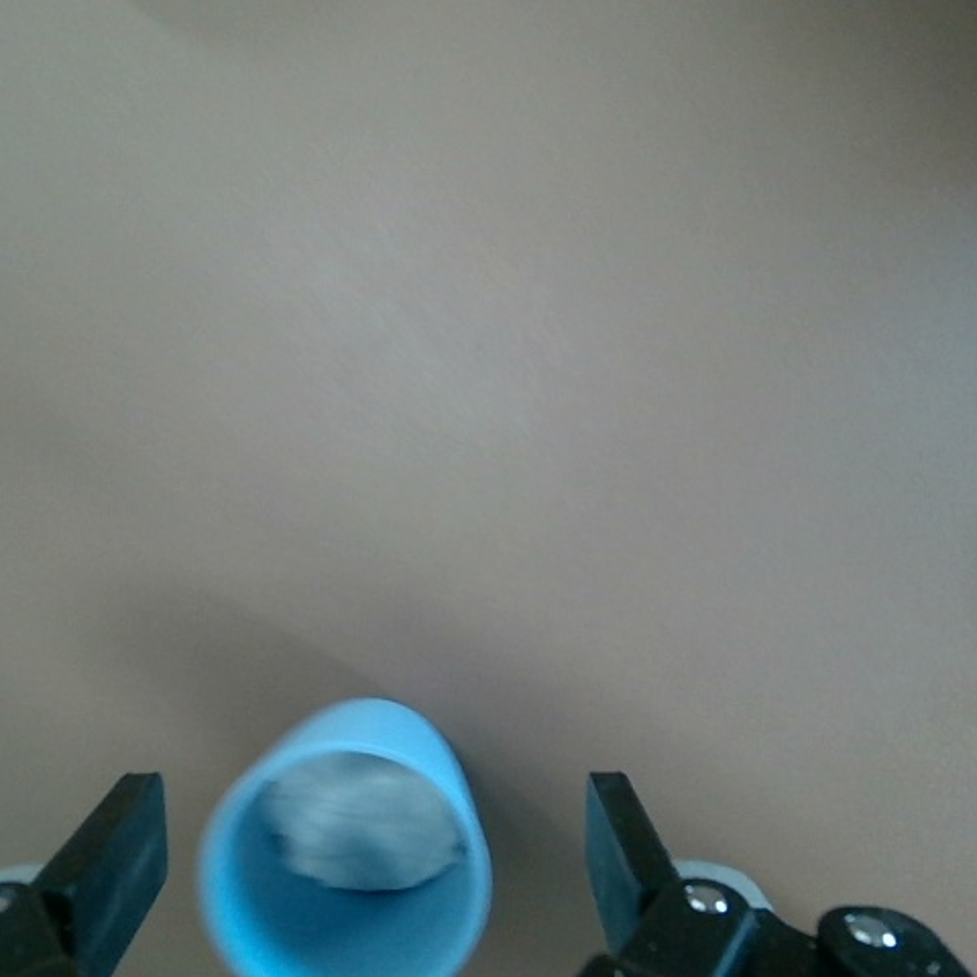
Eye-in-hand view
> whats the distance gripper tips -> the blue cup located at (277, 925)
0.127 metres
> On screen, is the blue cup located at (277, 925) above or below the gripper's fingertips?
below
